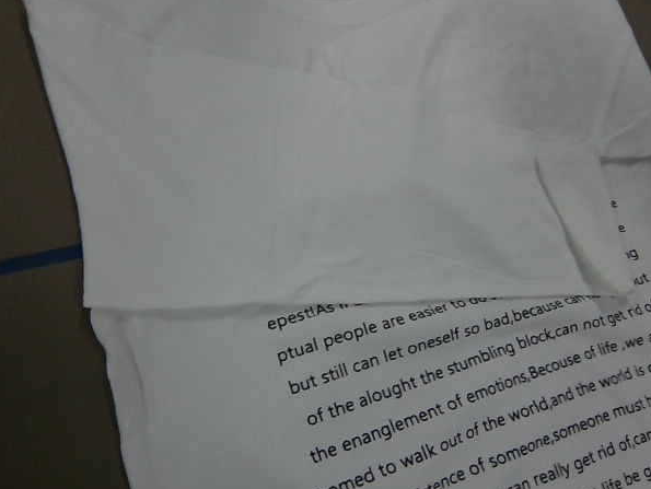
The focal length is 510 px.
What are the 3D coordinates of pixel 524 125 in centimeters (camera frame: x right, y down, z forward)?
(15.8, -9.5, 40.3)

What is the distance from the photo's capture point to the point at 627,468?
0.339 meters

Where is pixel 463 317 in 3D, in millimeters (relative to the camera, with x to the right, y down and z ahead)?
(94, 50, 347)

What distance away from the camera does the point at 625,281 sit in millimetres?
377

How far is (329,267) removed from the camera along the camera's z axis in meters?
0.343

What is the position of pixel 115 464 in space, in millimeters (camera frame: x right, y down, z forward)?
(-118, 123, 286)

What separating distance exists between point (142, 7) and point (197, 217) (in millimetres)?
171

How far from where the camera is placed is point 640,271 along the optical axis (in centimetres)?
38.3

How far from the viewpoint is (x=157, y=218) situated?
0.330 m

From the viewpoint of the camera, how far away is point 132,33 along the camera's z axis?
0.365m

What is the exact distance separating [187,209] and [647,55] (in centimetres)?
43.3

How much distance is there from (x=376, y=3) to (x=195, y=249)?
25.5 cm

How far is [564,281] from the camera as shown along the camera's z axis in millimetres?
367

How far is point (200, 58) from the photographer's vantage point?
0.372m

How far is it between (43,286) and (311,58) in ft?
0.803

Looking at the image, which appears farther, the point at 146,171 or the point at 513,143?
the point at 513,143

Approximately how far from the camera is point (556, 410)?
341 millimetres

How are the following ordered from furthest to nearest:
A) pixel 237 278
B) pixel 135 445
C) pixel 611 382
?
pixel 611 382 → pixel 237 278 → pixel 135 445

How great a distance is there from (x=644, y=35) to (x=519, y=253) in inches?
10.81

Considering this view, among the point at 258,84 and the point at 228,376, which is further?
the point at 258,84

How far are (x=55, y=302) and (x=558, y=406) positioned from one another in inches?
12.96

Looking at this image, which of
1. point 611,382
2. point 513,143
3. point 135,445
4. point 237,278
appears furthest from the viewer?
point 513,143

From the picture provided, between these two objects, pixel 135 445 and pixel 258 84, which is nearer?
pixel 135 445
